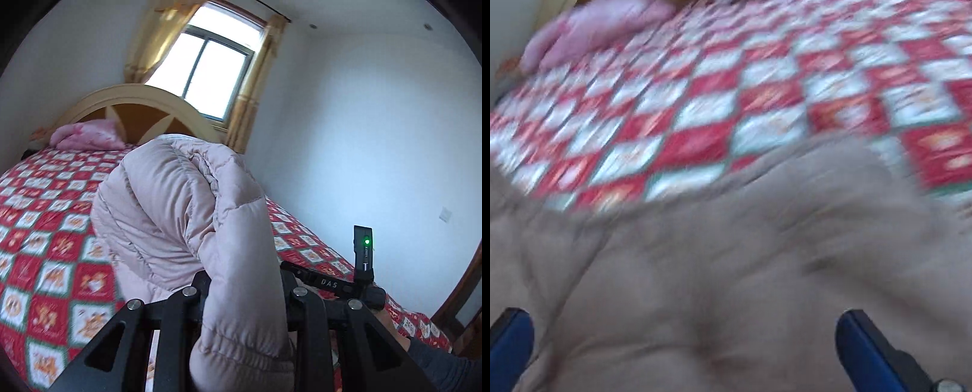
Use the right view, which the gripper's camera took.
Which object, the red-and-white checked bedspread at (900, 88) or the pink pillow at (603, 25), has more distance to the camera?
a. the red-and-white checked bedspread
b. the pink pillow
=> b.
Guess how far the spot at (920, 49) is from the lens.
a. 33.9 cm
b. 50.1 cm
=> b.
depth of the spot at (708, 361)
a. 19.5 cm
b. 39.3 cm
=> a.
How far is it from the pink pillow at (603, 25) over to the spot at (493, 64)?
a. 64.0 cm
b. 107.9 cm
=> b.
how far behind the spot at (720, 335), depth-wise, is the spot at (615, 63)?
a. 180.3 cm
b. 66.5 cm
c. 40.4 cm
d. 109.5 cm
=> b.
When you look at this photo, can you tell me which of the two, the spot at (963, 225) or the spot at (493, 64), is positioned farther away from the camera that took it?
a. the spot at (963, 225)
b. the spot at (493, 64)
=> b.
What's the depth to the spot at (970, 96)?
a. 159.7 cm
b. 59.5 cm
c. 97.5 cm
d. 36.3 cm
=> d.
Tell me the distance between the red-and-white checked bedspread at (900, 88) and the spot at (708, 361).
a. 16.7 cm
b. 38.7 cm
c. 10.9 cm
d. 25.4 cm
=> b.
